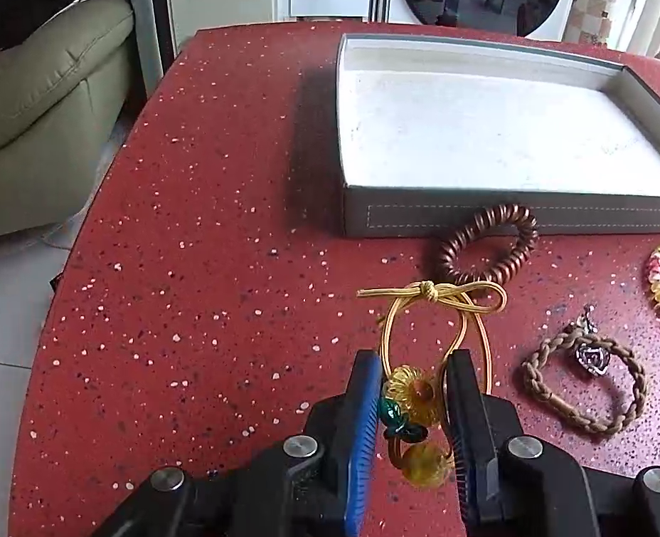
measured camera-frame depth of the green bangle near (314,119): No green bangle in this image.
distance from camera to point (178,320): 21.2 cm.
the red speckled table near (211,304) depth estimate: 21.7 cm.
